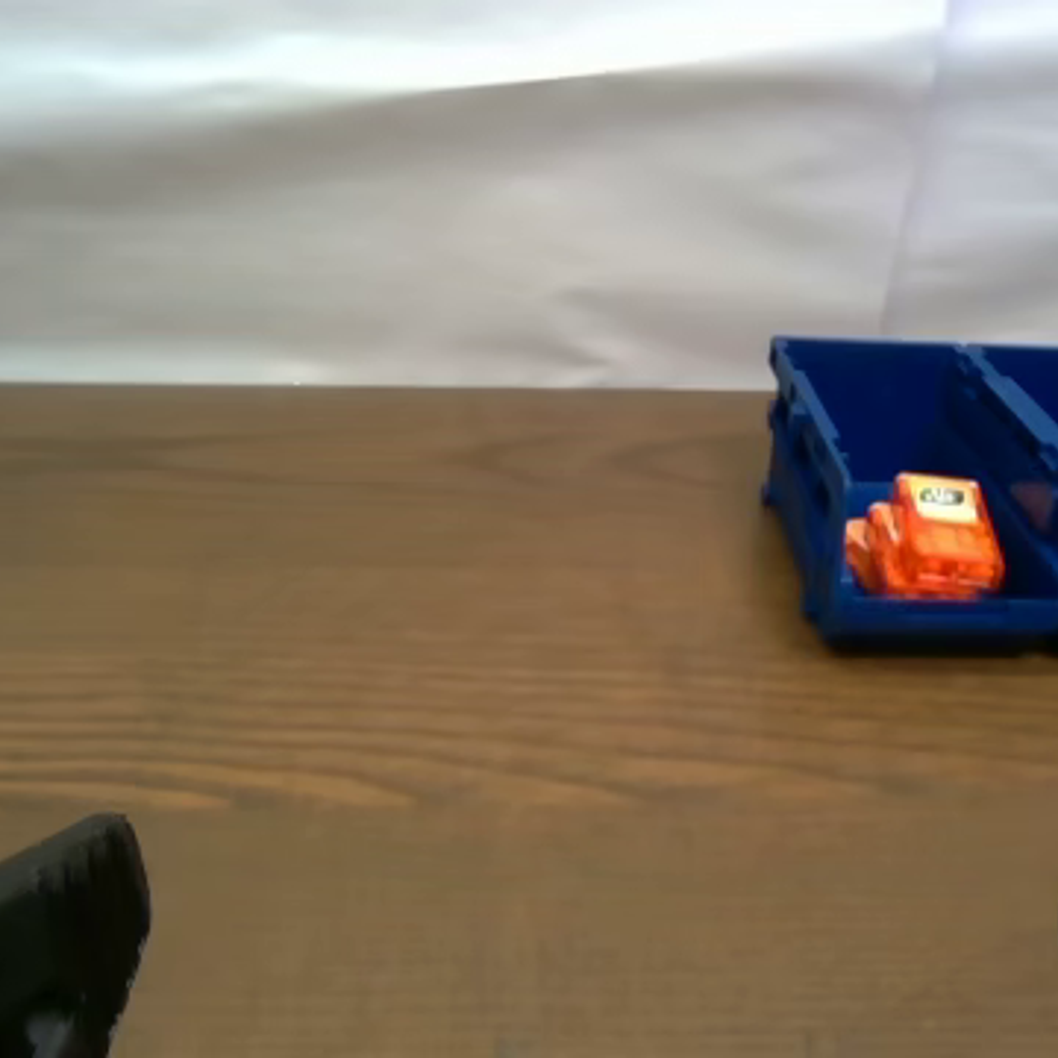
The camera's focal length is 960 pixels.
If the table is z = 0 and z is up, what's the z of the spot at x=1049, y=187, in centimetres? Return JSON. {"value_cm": 13.5}
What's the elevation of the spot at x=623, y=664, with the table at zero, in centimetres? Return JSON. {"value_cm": 0.0}
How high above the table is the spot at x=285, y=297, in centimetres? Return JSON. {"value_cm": 5.8}
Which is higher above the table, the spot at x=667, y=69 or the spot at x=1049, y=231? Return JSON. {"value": "spot at x=667, y=69"}
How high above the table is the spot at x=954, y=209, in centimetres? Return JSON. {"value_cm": 12.1}
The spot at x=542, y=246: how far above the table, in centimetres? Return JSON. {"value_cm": 9.3}
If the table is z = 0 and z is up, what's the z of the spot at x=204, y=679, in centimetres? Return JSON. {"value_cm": 0.0}
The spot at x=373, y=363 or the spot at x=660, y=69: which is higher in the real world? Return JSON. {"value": "spot at x=660, y=69"}
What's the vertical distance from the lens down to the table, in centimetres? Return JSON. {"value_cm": 25.1}
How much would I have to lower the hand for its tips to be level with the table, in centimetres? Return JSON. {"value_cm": 16.9}
